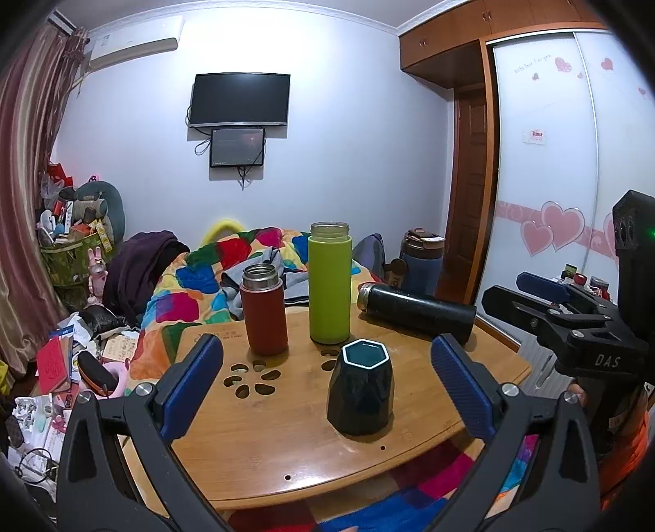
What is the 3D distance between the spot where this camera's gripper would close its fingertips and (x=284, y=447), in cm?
17.4

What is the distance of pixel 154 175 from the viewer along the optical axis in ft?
4.871

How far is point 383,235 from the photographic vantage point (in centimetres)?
235.7

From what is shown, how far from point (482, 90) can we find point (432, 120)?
2.227 feet

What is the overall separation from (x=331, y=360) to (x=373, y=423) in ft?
0.449

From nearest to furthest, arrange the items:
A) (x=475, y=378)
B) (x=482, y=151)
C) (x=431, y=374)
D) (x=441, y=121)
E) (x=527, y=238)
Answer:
(x=475, y=378)
(x=431, y=374)
(x=527, y=238)
(x=482, y=151)
(x=441, y=121)

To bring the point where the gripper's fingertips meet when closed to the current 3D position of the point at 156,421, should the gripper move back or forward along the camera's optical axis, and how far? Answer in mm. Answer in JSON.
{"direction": "back", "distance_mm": 75}

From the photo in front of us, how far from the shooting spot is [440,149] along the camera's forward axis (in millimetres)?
2292

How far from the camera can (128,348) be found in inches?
22.28

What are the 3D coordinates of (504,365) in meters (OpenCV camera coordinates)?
(0.280, 0.160, 0.304)

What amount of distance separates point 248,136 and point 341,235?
1.663m

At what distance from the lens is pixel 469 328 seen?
1.125 ft

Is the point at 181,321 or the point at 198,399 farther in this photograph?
the point at 181,321

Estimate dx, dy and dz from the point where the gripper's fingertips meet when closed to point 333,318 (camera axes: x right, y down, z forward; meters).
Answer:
(0.008, 0.046, 0.237)

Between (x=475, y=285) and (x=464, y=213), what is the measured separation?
1.058 metres

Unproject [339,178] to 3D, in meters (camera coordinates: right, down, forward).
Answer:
(0.097, -0.726, 2.029)

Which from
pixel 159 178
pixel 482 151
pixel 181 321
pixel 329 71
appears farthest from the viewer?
pixel 482 151

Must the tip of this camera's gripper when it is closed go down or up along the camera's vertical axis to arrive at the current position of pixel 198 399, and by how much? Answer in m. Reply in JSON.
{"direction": "down", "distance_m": 0.019}

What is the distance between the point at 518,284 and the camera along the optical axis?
0.645ft

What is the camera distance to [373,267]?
2.067 m

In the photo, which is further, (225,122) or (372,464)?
(225,122)

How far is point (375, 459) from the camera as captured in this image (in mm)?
190

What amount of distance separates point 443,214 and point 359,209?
106.3 cm

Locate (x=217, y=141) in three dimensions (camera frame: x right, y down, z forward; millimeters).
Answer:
(-798, -891, 1538)

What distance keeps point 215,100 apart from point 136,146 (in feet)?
2.347

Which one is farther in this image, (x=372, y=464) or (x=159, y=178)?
(x=159, y=178)

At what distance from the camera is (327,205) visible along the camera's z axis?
81.63 inches
